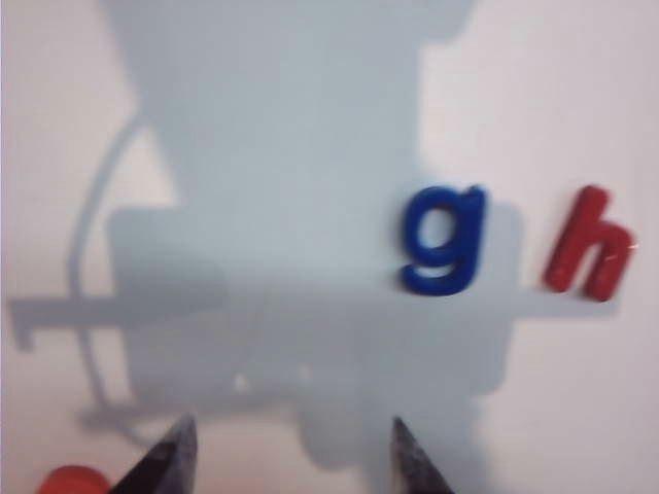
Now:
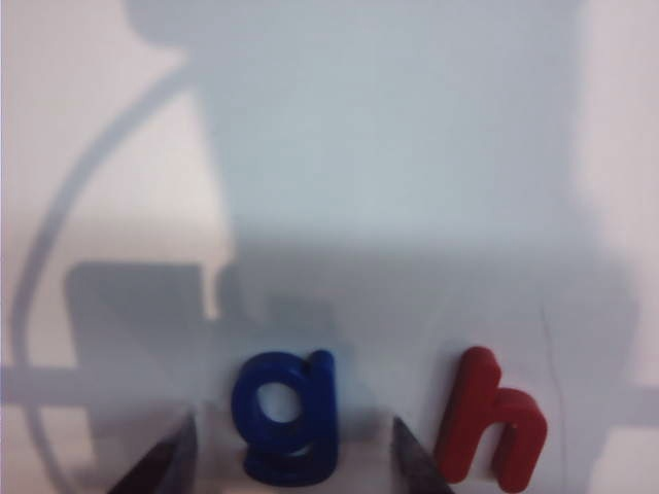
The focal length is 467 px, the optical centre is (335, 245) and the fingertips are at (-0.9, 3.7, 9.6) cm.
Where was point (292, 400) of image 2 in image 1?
[446, 227]
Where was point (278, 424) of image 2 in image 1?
[431, 248]
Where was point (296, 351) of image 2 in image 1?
[456, 184]
